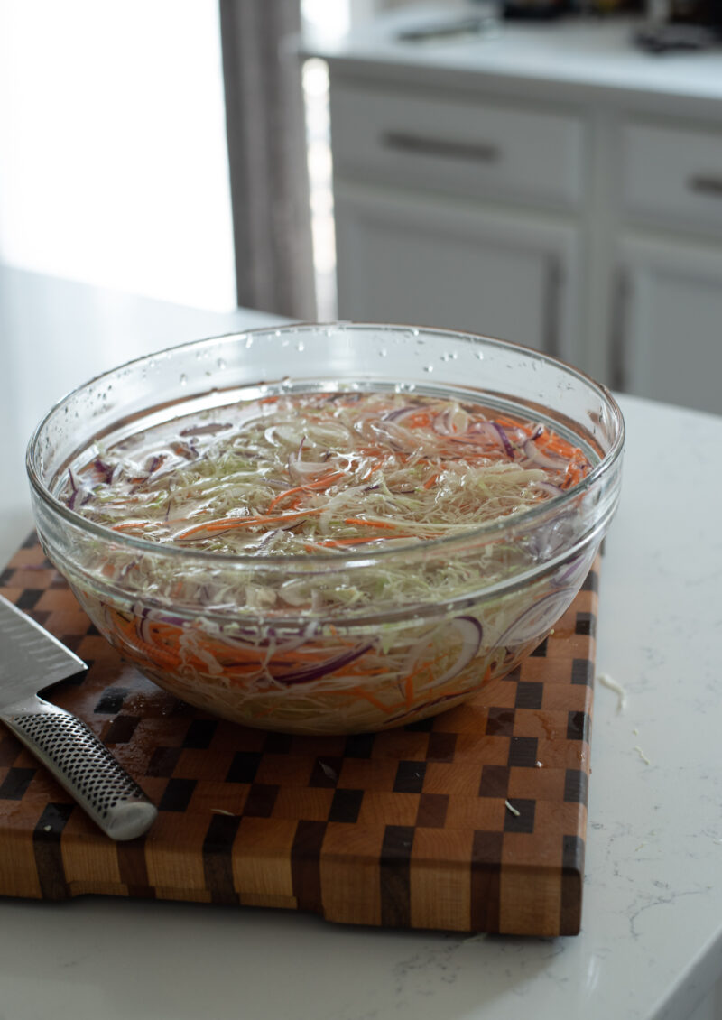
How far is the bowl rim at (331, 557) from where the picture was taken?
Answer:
82.3 cm
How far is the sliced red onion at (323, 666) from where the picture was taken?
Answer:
85.6 cm
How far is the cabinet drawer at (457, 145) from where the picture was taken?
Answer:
240.9 cm
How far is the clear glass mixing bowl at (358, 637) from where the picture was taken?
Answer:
84.7 cm
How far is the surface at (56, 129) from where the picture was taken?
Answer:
331.8 cm
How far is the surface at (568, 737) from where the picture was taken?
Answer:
92.4 cm
